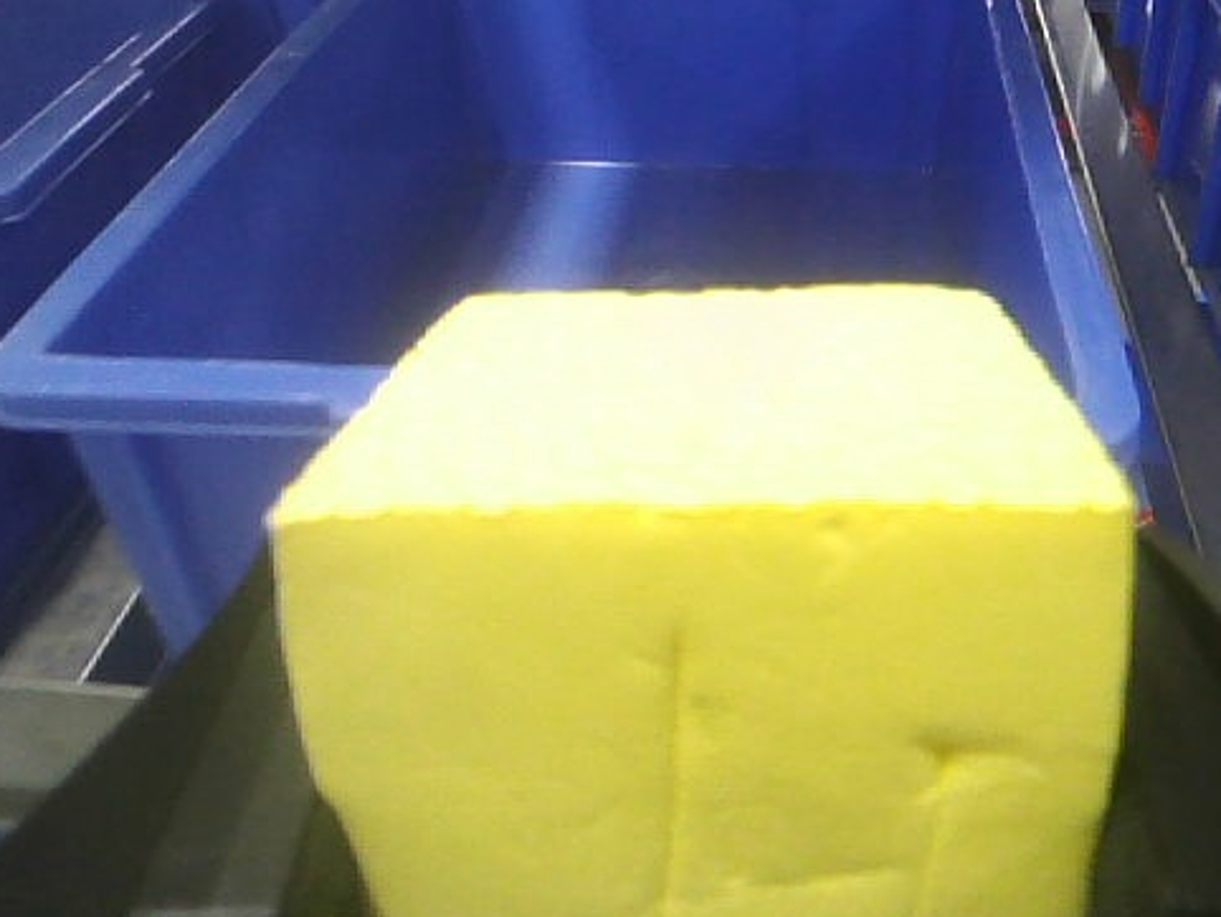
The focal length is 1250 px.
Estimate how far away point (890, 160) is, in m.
0.82
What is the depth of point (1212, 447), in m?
0.58
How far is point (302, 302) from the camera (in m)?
0.58
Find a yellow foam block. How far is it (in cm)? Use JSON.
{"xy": [715, 601], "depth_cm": 7.5}
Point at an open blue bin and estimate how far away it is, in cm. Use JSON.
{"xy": [186, 378], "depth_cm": 39.8}
